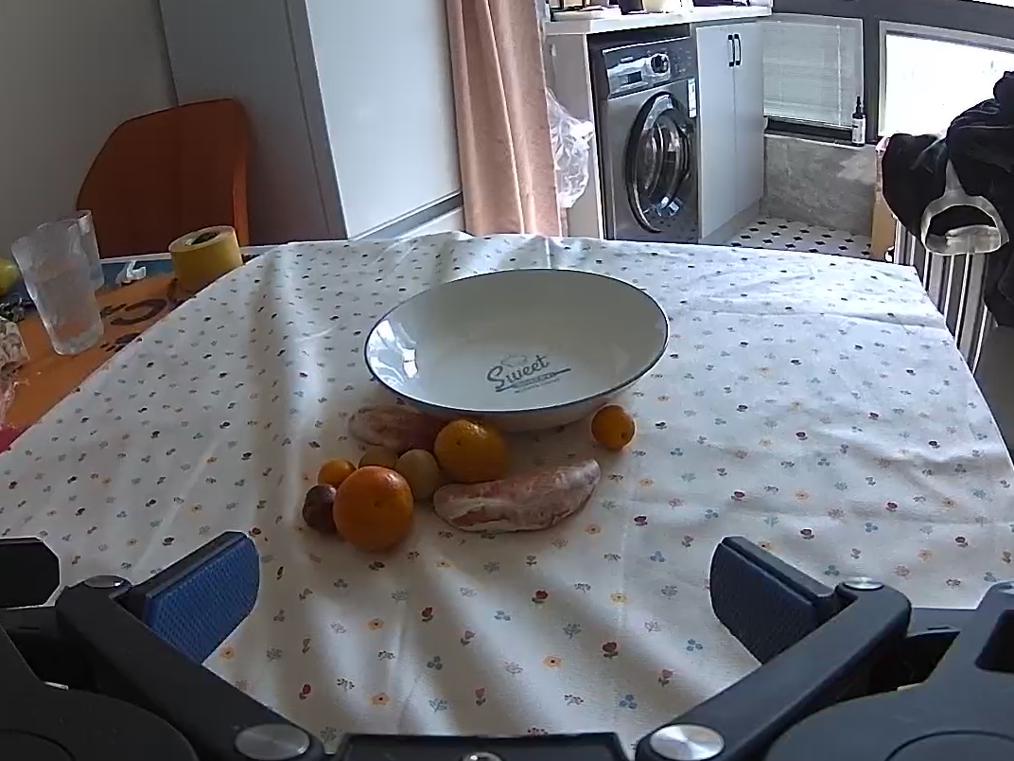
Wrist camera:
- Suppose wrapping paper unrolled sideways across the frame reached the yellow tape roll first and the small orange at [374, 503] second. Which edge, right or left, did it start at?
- Left
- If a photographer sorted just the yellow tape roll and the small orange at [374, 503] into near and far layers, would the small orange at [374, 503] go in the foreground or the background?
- The foreground
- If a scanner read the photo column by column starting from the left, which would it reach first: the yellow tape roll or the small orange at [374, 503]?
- The yellow tape roll
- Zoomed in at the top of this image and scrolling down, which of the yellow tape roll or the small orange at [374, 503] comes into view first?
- The yellow tape roll
